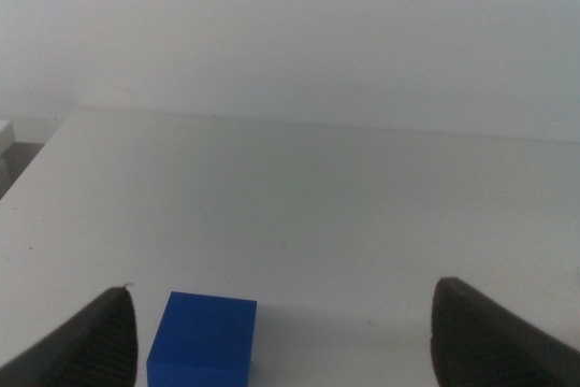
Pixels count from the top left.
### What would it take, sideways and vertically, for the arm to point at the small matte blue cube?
Left by 3.8 cm and down by 9.6 cm

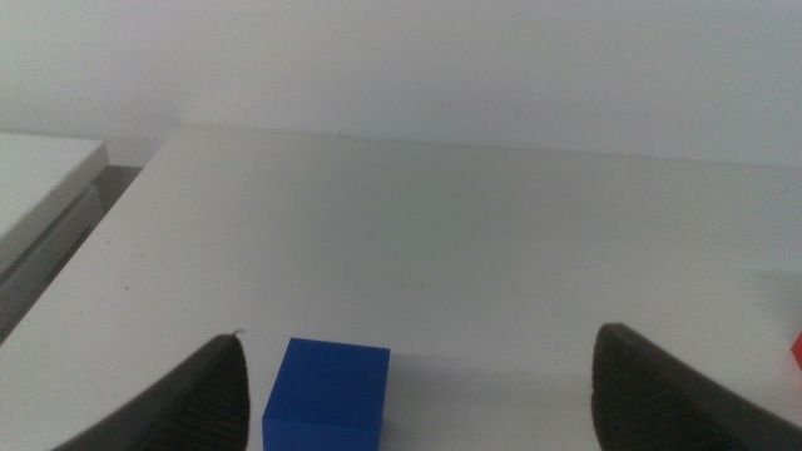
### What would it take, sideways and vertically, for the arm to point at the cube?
Left by 3.8 cm and down by 9.5 cm

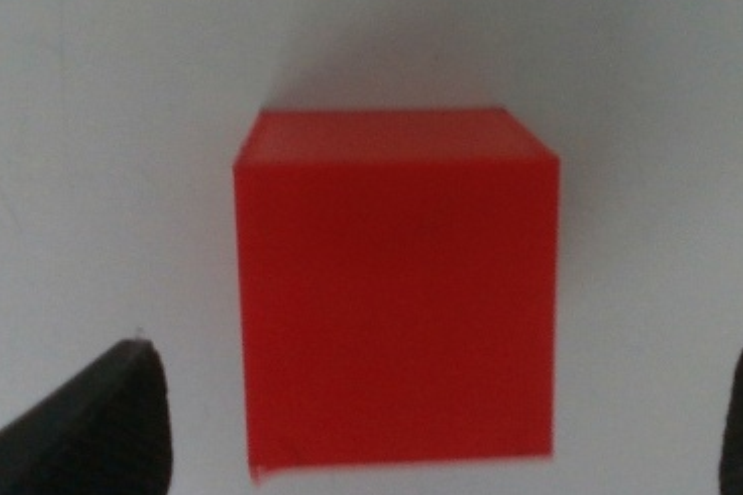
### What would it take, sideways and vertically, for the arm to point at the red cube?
Left by 0.6 cm and up by 1.0 cm

